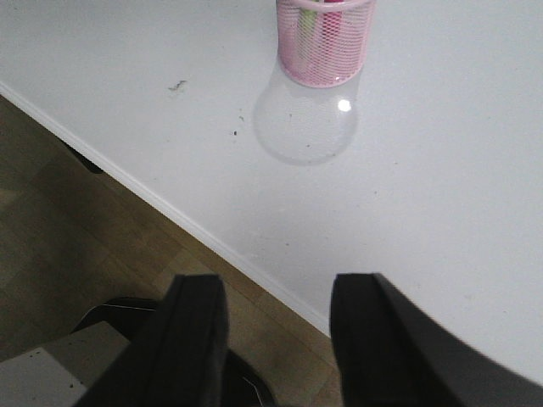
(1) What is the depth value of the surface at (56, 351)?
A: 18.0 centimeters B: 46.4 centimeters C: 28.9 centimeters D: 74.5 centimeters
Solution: D
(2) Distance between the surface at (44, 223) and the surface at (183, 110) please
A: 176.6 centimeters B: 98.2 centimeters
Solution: B
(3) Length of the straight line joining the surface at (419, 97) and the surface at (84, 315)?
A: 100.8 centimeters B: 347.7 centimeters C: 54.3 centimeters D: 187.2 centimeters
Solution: A
